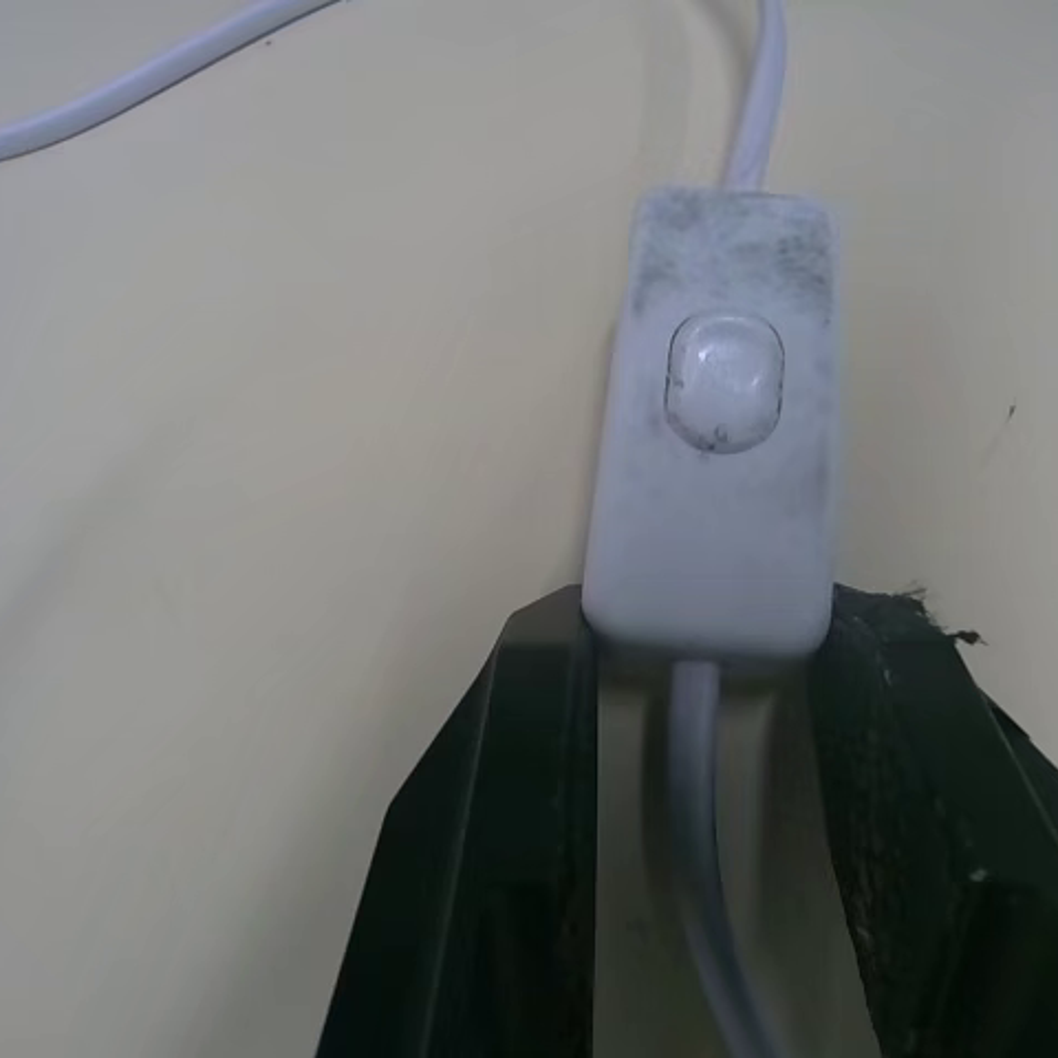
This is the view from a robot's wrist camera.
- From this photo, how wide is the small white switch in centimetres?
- 1.1 cm
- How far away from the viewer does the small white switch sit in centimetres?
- 8.5 cm
